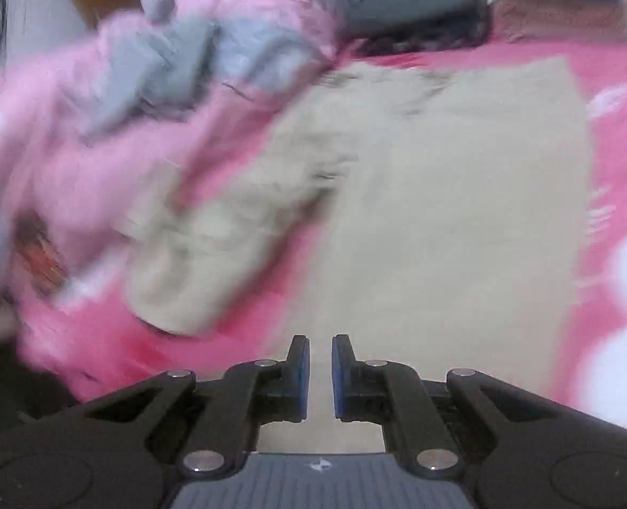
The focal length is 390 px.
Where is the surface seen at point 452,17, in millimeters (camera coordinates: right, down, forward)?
(251, -431, 596)

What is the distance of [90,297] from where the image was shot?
55.2cm

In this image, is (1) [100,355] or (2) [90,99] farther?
(2) [90,99]

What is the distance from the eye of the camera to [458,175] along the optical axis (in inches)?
15.98

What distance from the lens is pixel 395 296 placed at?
340 mm

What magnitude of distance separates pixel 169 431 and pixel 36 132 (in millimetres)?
775

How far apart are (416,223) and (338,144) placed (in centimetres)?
19.0

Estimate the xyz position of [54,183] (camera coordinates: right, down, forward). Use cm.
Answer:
(-45.6, -12.1, 58.2)

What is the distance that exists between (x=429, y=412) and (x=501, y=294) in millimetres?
257

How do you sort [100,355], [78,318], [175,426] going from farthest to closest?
[78,318]
[100,355]
[175,426]

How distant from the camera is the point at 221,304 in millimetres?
413

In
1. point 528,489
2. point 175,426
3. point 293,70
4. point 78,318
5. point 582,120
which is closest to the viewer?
point 528,489

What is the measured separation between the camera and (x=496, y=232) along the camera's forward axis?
0.338m

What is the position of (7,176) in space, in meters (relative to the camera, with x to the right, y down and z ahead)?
(-0.572, -0.142, 0.567)

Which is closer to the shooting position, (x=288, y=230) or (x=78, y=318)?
(x=288, y=230)

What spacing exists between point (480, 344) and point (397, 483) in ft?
0.823

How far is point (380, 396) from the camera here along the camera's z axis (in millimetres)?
89

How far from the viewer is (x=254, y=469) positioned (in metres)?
0.057

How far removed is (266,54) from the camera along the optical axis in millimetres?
656

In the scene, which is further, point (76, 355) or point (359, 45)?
point (359, 45)

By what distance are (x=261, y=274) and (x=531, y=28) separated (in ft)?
1.965

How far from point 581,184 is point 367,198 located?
0.759ft

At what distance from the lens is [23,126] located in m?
0.581
